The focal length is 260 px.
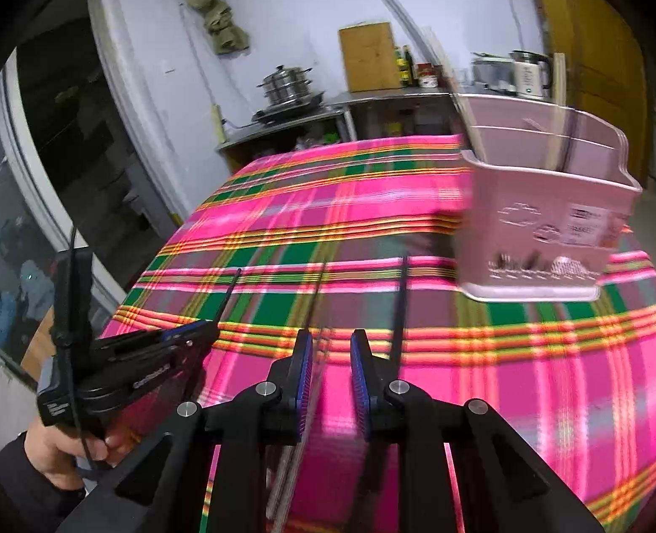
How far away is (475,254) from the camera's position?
0.167 m

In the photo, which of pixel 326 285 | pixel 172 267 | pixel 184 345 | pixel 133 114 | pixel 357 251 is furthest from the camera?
pixel 133 114

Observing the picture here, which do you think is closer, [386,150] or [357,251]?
[357,251]

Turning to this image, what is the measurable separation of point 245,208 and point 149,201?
1.825m

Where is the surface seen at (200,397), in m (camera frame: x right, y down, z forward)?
(-0.109, 0.111, 0.181)

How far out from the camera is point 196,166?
117.0 centimetres

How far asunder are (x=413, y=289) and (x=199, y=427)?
185 millimetres

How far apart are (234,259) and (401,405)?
0.285 metres

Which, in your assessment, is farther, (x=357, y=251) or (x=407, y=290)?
(x=357, y=251)

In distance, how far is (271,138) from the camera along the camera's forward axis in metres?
1.360

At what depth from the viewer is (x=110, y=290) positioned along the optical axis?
79.9cm

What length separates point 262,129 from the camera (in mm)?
1189

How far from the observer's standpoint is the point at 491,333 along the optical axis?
0.511ft

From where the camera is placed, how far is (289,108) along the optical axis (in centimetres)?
109.2

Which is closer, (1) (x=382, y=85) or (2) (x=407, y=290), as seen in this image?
(2) (x=407, y=290)

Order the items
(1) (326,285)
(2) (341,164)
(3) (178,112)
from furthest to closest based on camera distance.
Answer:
(3) (178,112) → (2) (341,164) → (1) (326,285)

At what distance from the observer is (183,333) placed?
7.63 inches

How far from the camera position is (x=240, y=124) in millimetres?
1415

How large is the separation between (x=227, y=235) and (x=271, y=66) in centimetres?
156.1

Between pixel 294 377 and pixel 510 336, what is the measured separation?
158 millimetres

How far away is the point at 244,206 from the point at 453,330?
0.380 meters

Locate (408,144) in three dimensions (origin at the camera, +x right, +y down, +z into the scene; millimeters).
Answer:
(160, -245, 463)

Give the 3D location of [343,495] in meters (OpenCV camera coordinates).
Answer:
(0.009, 0.134, 0.107)
